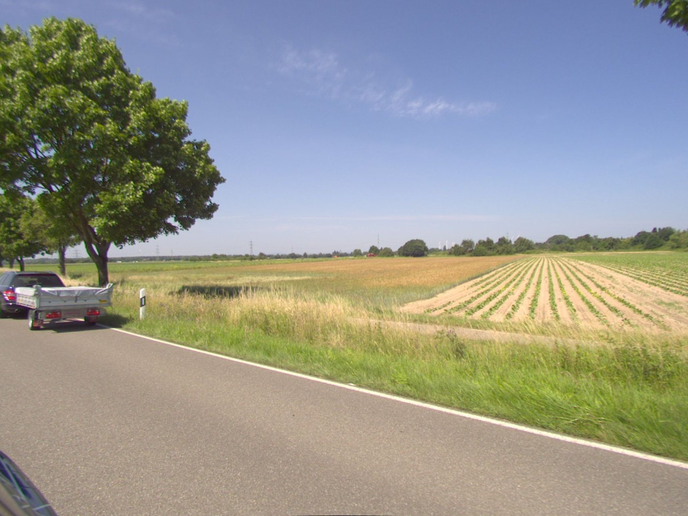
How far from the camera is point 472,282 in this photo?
1542 inches

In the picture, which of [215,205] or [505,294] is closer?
[215,205]

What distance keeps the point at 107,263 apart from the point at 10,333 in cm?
1345

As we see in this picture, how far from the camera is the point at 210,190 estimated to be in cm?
2286

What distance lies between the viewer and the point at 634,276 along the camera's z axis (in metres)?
40.1

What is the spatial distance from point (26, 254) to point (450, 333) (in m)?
68.2

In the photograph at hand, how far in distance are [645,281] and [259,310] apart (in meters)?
34.2

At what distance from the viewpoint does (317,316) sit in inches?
369

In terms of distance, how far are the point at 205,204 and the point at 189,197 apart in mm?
882

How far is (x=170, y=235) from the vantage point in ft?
65.5

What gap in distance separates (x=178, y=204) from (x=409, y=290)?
556 inches

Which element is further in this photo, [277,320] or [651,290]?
[651,290]

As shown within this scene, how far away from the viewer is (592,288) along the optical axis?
30.6 meters

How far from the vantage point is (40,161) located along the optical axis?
18.4 meters

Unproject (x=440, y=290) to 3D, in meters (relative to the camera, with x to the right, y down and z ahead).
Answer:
(6.42, 2.09, 28.41)

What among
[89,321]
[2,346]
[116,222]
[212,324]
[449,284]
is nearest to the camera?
[2,346]

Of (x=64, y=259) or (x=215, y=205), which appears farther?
(x=64, y=259)

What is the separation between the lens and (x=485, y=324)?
1339 centimetres

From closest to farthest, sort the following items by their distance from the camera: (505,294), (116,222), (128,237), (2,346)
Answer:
1. (2,346)
2. (116,222)
3. (128,237)
4. (505,294)

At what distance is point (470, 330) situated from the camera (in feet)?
42.2

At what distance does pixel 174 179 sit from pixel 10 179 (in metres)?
6.23

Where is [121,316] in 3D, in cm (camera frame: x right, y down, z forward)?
(-507, 129, 980)

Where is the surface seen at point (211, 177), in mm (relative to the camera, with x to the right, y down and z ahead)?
(-6913, -4096, 22448)
